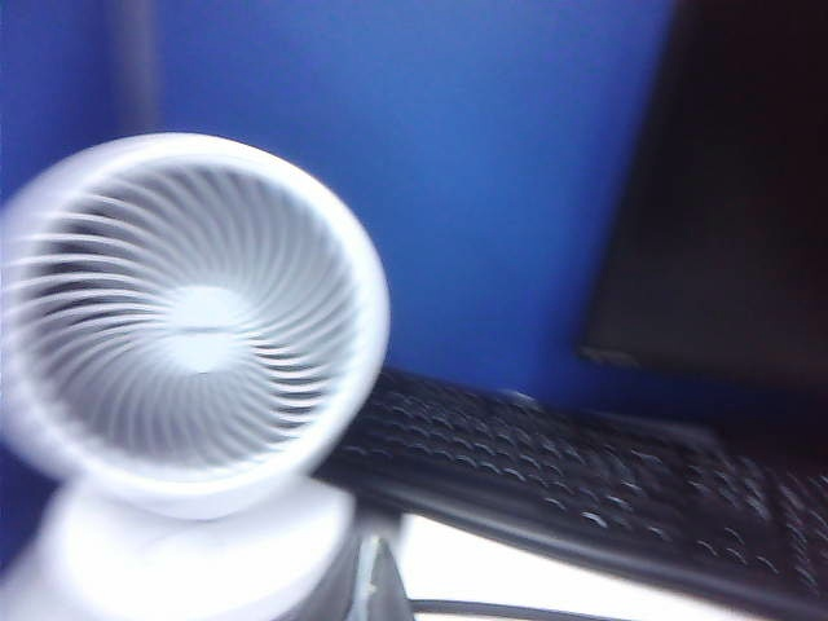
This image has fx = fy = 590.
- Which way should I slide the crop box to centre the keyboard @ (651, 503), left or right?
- right
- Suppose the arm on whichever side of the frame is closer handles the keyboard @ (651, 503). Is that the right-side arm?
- yes
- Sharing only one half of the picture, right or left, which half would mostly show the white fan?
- left
